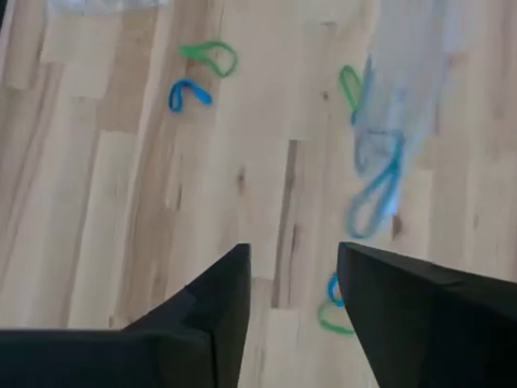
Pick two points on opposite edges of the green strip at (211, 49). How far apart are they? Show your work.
Actual size ≈ 3.4 cm
Edges: (204, 63), (217, 40)
Size in pixels = √((217 - 204)² + (63 - 40)²) = 26 px
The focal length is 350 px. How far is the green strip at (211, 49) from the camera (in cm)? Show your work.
Distance from the camera = focal length · actual size / size in pixels = 350 · 3.4 / 26 = 45.8 cm
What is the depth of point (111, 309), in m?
0.385
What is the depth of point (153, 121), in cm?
41.1
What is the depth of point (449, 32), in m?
0.437
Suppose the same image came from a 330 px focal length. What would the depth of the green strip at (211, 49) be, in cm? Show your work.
Distance from the camera = focal length · actual size / size in pixels = 330 · 3.4 / 26 = 43.2 cm
